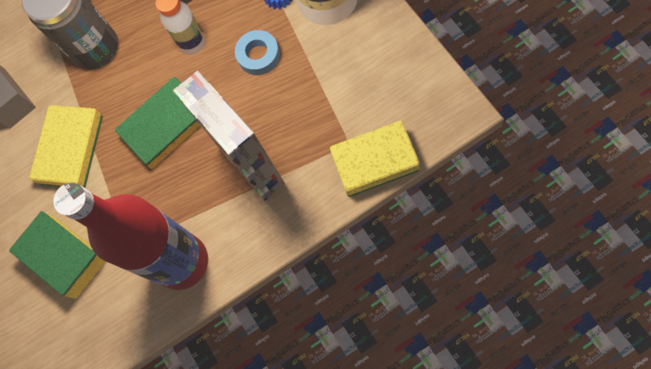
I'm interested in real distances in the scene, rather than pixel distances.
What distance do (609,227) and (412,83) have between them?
1017 millimetres

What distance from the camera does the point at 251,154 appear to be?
0.762 m

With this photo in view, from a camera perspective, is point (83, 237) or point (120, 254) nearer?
point (120, 254)

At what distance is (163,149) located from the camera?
3.003 ft

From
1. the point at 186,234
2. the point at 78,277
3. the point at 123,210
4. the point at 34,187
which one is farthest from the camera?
the point at 34,187

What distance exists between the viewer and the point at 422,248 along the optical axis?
174.8 centimetres

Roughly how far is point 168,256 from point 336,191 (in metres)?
0.244

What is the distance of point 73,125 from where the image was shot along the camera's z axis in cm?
93.8

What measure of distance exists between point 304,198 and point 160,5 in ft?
1.039

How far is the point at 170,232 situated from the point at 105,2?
18.12 inches

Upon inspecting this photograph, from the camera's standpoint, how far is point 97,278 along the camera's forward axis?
2.938 feet

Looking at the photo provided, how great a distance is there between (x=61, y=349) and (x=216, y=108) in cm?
39.6

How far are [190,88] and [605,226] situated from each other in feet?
4.277

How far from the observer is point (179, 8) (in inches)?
35.02

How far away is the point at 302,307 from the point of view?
1742 millimetres

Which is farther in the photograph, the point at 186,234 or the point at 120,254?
the point at 186,234

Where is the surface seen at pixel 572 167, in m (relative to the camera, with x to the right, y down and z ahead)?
(0.647, -0.045, 1.761)

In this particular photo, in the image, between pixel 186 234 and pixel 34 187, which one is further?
pixel 34 187

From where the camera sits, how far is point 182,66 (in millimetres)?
974

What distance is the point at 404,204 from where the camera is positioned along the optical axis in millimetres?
1788

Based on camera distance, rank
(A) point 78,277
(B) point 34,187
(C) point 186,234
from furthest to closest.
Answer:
(B) point 34,187
(A) point 78,277
(C) point 186,234

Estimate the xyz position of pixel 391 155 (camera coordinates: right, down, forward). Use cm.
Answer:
(8.4, -3.7, 86.2)

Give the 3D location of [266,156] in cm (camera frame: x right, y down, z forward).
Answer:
(-7.0, -3.3, 79.2)
